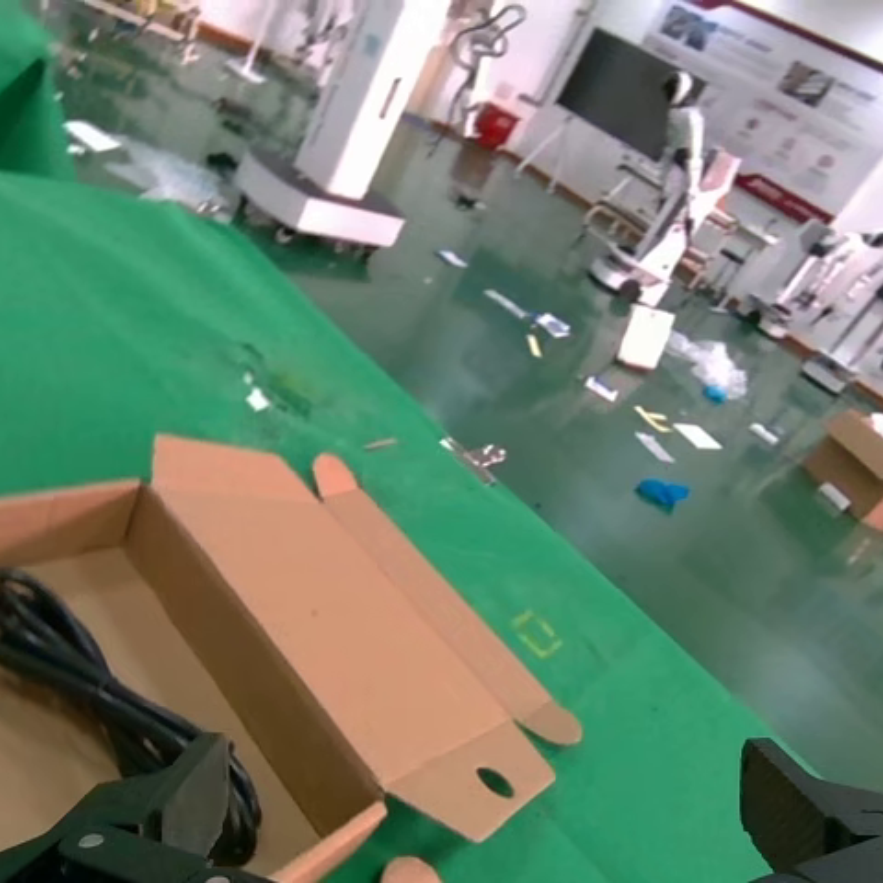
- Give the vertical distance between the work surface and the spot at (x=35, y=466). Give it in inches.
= 0.0
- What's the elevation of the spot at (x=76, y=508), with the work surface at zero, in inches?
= 1.5
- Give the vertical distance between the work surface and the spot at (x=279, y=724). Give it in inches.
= 0.8
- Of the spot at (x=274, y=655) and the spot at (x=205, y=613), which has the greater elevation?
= spot at (x=274, y=655)
